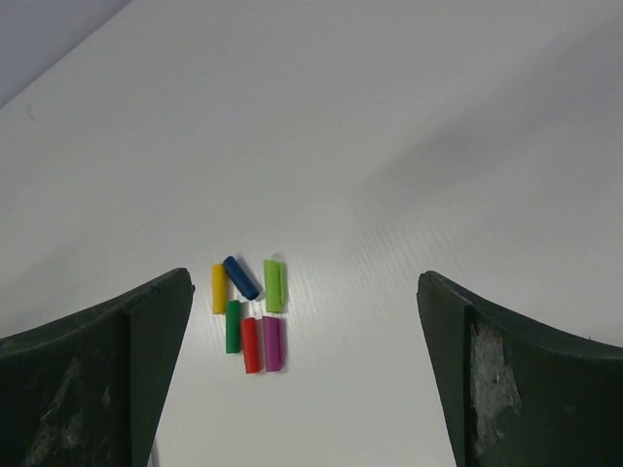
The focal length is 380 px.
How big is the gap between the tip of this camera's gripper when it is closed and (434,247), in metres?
0.141

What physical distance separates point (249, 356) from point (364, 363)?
0.294ft

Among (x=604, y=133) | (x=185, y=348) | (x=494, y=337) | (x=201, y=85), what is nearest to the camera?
(x=494, y=337)

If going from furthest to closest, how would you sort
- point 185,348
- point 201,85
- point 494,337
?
point 201,85, point 185,348, point 494,337

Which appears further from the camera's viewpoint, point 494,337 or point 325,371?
point 325,371

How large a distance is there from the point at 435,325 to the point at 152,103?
1.368 feet

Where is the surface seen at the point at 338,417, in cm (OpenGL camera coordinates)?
(1.3, -12.9, -26.3)

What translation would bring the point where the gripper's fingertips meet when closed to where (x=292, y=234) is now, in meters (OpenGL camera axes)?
(-0.018, 0.013, -0.163)

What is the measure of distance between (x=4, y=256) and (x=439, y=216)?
52.9cm

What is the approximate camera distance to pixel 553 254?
9.18 inches

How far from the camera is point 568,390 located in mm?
62

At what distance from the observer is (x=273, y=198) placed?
32.9cm

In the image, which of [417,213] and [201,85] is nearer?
[417,213]

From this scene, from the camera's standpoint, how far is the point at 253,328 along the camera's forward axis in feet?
0.986

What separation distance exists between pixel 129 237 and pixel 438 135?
0.313 m

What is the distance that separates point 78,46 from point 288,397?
551mm

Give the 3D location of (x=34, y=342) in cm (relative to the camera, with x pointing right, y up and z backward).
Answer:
(-5.8, -2.3, -7.7)

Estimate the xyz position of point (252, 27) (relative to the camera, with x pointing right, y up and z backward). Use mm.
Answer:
(-68, 209, -392)

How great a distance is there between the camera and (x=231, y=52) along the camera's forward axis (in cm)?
39.6

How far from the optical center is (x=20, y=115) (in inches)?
21.53

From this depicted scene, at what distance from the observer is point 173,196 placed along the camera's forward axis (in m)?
0.380

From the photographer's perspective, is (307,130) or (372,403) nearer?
(372,403)

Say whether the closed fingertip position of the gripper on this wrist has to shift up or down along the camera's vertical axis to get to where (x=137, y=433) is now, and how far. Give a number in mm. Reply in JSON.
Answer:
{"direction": "down", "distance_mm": 39}

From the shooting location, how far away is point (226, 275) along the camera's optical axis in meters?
0.328

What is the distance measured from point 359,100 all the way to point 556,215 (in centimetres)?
17.1

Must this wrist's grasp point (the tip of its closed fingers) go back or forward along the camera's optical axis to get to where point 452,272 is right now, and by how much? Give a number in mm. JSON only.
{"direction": "forward", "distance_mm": 106}

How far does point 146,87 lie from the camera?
1.450 ft
